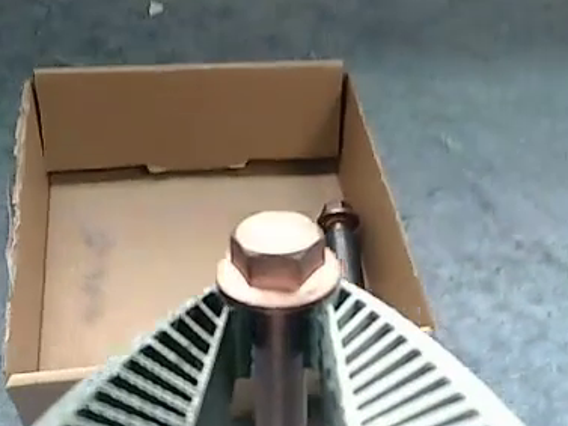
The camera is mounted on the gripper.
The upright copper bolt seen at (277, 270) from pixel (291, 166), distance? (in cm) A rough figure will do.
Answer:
25 centimetres
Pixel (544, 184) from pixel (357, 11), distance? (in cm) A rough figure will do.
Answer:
17 centimetres
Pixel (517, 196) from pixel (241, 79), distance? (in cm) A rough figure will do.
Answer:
16 centimetres
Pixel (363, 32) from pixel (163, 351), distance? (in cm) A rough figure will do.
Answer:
37 centimetres
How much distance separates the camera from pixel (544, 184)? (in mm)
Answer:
375 millimetres
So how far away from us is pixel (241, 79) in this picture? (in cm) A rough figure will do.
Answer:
33 centimetres
